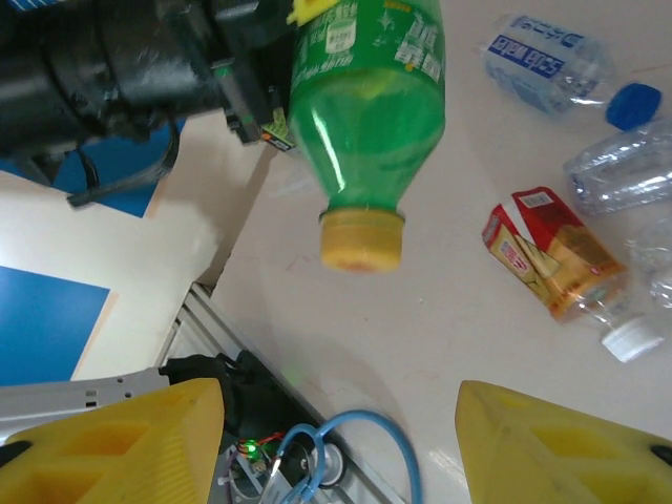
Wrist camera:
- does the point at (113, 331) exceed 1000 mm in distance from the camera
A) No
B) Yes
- A)
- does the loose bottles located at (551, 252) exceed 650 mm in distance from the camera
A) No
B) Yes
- A)
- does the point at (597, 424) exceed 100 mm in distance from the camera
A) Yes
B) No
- B)
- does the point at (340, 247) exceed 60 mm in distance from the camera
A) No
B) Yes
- B)
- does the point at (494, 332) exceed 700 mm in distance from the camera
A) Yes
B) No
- B)
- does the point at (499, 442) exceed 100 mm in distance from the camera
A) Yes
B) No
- B)
